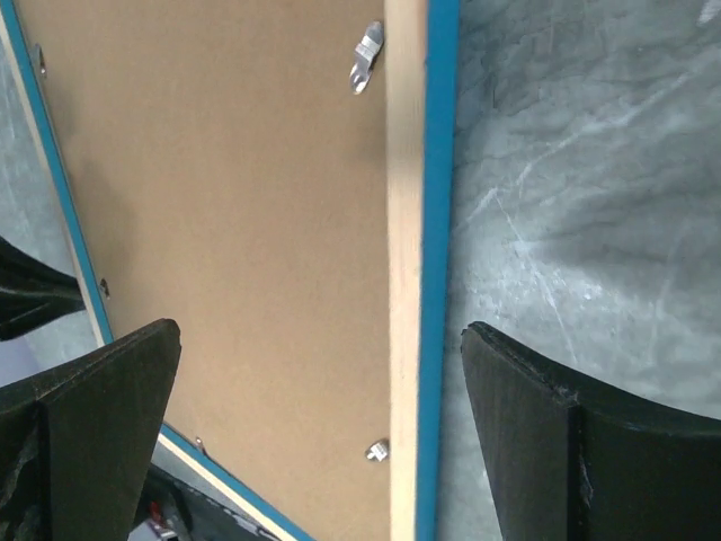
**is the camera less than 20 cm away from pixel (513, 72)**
yep

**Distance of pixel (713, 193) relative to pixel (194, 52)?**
Looks like 21.6 cm.

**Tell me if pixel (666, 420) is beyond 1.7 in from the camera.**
yep

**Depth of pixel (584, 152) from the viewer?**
Maybe 14.9 cm.

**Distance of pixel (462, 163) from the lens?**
17.4 cm.

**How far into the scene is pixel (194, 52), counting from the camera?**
It's roughly 22.9 cm from the lens.

